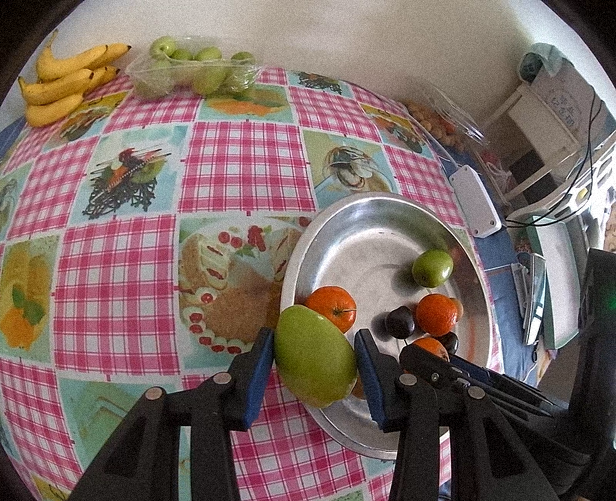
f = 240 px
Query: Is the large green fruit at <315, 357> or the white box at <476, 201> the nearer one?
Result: The large green fruit.
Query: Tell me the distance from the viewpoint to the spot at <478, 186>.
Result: About 285 mm.
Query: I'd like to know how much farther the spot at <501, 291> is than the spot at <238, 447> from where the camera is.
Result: About 164 mm.
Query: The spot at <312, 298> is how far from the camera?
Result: About 160 mm.
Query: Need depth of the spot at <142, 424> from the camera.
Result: About 48 mm.
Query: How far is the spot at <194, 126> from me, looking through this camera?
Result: About 199 mm.
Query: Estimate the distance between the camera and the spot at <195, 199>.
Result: About 176 mm.
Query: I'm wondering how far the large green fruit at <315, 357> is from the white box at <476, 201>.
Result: About 349 mm.
